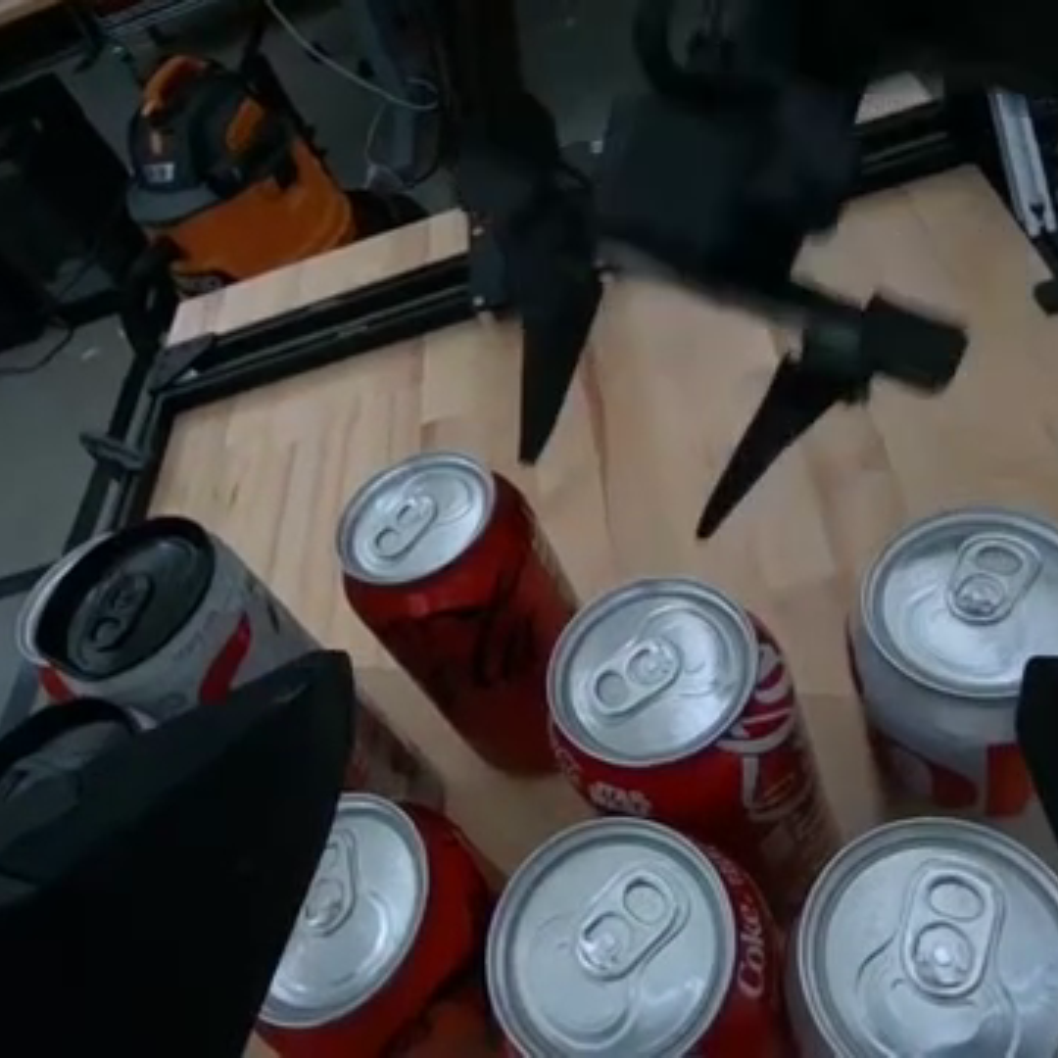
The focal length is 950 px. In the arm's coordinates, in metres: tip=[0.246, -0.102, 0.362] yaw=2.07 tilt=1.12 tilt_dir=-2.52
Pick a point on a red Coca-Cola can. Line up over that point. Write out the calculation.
Red Coca-Cola can: at (456, 586)
Spot straight below the gripper: (796, 985)
Error right in the picture ≈ -0.083 m
Error up in the picture ≈ 0.119 m
Picture right, in the arm's axes = (cos(yaw), sin(yaw)) = (cos(2.07), sin(2.07)) = (-0.479, 0.878)
Picture up, in the arm's axes = (-sin(yaw), cos(yaw)) = (-0.878, -0.479)
Move = error right * picture right + error up * picture up = -0.083 * (-0.479, 0.878) + 0.119 * (-0.878, -0.479) = (-0.065, -0.130) m
Target = tip + move = (0.246, -0.102) + (-0.065, -0.130) = (0.181, -0.232) m
Length of the move = sqrt((-0.065)^2 + (-0.130)^2) = 0.145 m
Lined up already (within 0.02 m)? 0.145 >= 0.02, so no
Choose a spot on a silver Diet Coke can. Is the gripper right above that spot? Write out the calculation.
Silver Diet Coke can: at (154, 627)
Spot straight below the gripper: (796, 985)
Error right in the picture ≈ -0.152 m
Error up in the picture ≈ 0.093 m
Picture right, in the arm's axes = (cos(yaw), sin(yaw)) = (cos(2.07), sin(2.07)) = (-0.479, 0.878)
Picture up, in the arm's axes = (-sin(yaw), cos(yaw)) = (-0.878, -0.479)
Move = error right * picture right + error up * picture up = -0.152 * (-0.479, 0.878) + 0.093 * (-0.878, -0.479) = (-0.009, -0.178) m
Target = tip + move = (0.246, -0.102) + (-0.009, -0.178) = (0.237, -0.280) m
Length of the move = sqrt((-0.009)^2 + (-0.178)^2) = 0.178 m
Lined up (within 0.02 m)? 0.178 >= 0.02, so no
